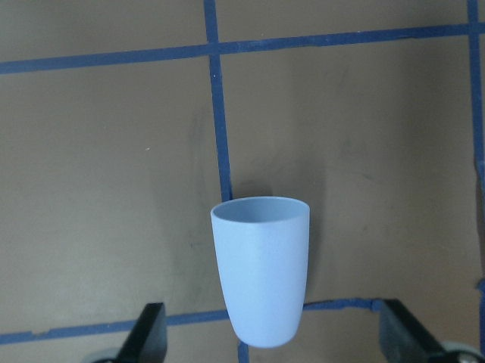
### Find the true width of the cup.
0.067 m.

